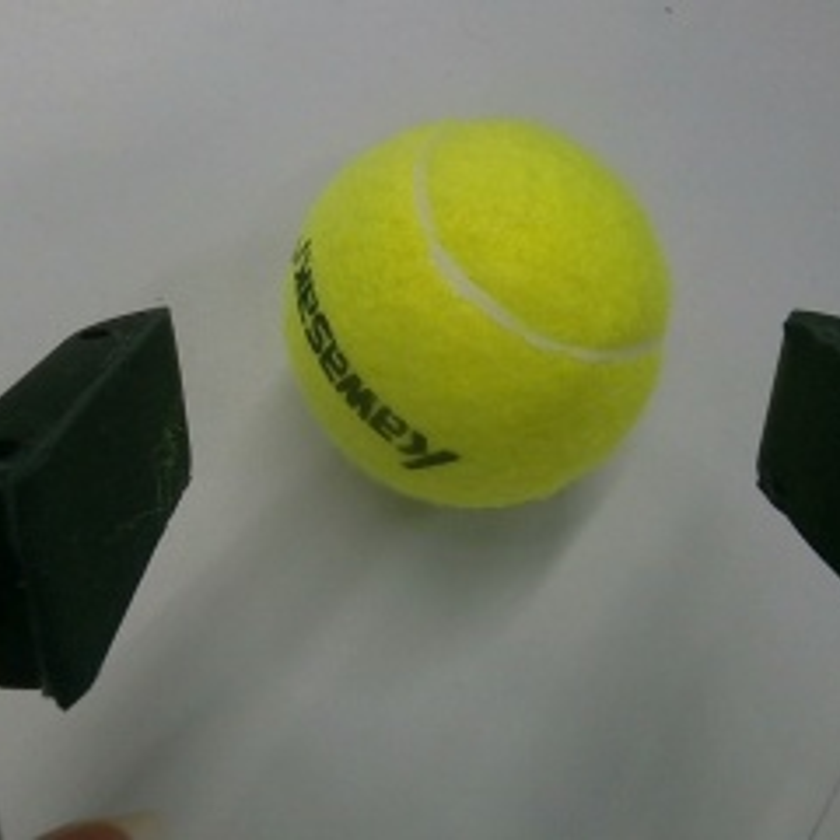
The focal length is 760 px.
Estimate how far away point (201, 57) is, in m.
0.19
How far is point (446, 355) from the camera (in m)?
0.11
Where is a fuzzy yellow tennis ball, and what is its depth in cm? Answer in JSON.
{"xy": [477, 313], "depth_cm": 10.7}
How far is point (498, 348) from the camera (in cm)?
10.8
